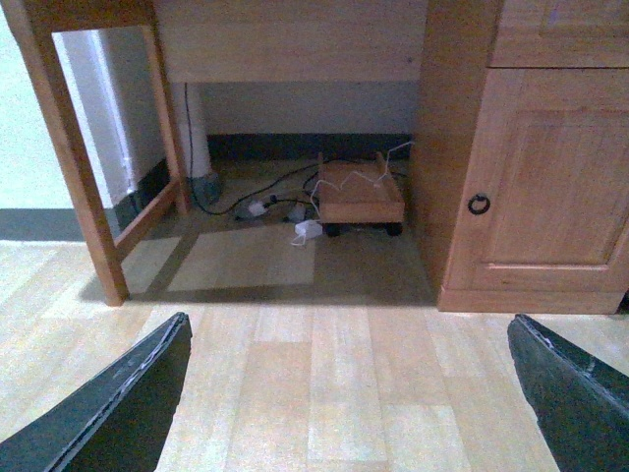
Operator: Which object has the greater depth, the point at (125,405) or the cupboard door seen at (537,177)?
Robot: cupboard door seen at (537,177)
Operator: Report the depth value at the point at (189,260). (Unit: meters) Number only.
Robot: 1.088
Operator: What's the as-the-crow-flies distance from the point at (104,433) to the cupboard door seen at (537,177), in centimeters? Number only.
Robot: 82.2
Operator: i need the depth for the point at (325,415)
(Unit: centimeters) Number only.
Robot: 68.3
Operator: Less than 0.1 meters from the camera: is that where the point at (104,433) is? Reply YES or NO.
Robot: YES.
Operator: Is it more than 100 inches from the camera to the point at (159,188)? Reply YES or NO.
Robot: NO.
